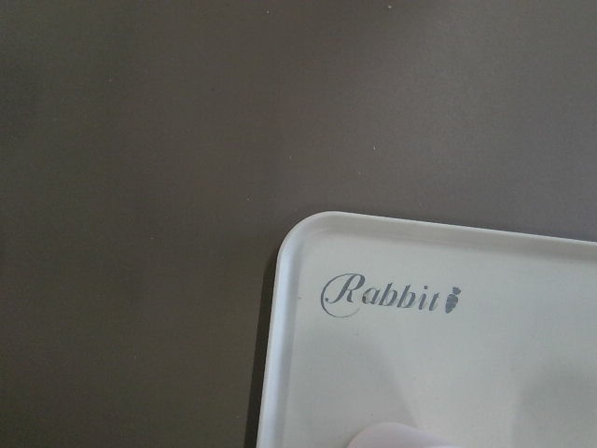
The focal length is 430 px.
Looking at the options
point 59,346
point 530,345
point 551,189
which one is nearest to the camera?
point 59,346

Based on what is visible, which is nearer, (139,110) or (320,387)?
(320,387)

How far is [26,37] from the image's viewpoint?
0.925 ft

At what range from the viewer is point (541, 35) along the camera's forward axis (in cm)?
31.5

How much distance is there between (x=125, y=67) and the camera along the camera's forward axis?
284mm

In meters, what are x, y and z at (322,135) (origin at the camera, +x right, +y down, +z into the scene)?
(0.015, -0.060, 0.286)

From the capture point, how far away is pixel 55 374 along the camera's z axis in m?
0.25

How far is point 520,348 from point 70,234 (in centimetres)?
28.5

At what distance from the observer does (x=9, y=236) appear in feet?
0.84

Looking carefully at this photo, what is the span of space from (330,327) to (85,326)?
0.472 feet

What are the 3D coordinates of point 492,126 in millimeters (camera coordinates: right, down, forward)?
(133, -69, 298)

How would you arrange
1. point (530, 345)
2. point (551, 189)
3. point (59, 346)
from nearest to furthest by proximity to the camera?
point (59, 346) < point (530, 345) < point (551, 189)

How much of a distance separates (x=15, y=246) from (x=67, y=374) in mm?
82

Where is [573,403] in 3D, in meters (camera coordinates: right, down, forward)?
(0.169, 0.109, 0.266)

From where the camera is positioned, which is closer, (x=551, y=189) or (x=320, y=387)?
(x=320, y=387)

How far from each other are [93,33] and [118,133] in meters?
0.07

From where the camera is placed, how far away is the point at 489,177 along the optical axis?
0.954 ft

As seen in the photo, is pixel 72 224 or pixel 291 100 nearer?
pixel 72 224

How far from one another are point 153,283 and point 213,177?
0.07 metres

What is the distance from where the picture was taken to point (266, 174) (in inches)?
10.96

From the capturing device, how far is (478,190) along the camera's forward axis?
11.36 inches

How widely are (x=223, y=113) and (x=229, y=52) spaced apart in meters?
0.04

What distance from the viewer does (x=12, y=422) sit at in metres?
0.24
